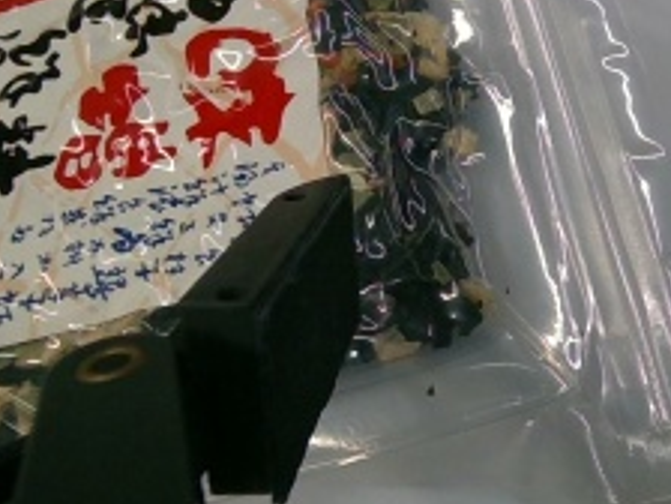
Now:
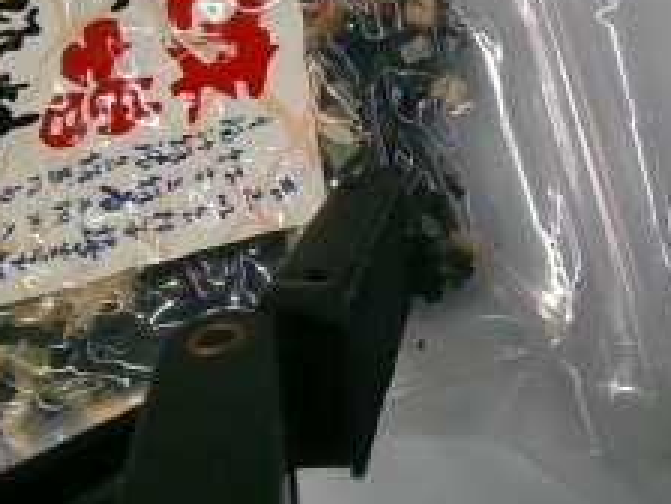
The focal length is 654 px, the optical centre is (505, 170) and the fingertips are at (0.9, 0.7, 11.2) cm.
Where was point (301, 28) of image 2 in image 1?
[316, 78]
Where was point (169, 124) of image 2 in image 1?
[184, 168]
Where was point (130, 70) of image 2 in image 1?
[147, 115]
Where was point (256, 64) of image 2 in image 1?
[271, 111]
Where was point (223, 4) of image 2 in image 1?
[241, 53]
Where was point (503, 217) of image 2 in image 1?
[512, 265]
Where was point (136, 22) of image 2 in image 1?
[154, 68]
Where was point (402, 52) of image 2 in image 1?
[415, 103]
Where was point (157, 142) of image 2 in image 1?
[171, 185]
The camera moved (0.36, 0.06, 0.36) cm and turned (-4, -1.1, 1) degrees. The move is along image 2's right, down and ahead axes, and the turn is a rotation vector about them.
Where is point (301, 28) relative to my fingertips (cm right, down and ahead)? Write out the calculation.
Same point in image 1: (316, 78)
Lens distortion: small
Without the rotation = (316, 78) rotated by (4, 1.1, -1) degrees = (325, 35)
Disparity in x = 325 - 301 = 24 px
Pixels from centre = 325 - 505 = -180 px
Depth = (focal length * move right - pixels from centre * move ahead) / disparity = (654 * 0.36 - (-180) * 0.36) / 24 = (235.44 - (-64.8)) / 24 = 300.24 / 24 = 12.5 cm
Right of the camera = (x - centre x) * depth / focal length = (301 - 505) * 12.5 / 654 = -3.9 cm
Down from the camera = (y - centre y) * depth / focal length = (28 - 170) * 12.5 / 654 = -2.7 cm
From the fingertips = (right, down, depth) - fingertips = (-3.9, -2.7, 12.5) - (0.9, 0.7, 11.2) = (-4.8, -3.4, 1.3) cm
Is that point where the fingertips would close? no
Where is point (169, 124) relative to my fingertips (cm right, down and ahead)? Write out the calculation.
Same point in image 1: (184, 168)
Lens distortion: small
Without the rotation = (184, 168) rotated by (4, 1.1, -1) degrees = (198, 128)
Disparity in x = 198 - 169 = 29 px
Pixels from centre = 198 - 505 = -307 px
Depth = (focal length * move right - pixels from centre * move ahead) / disparity = (654 * 0.36 - (-307) * 0.36) / 29 = (235.44 - (-110.52)) / 29 = 345.96 / 29 = 11.9 cm
Right of the camera = (x - centre x) * depth / focal length = (169 - 505) * 11.9 / 654 = -6.1 cm
Down from the camera = (y - centre y) * depth / focal length = (124 - 170) * 11.9 / 654 = -0.8 cm
From the fingertips = (right, down, depth) - fingertips = (-6.1, -0.8, 11.9) - (0.9, 0.7, 11.2) = (-7.0, -1.5, 0.7) cm
Is that point where the fingertips would close? no
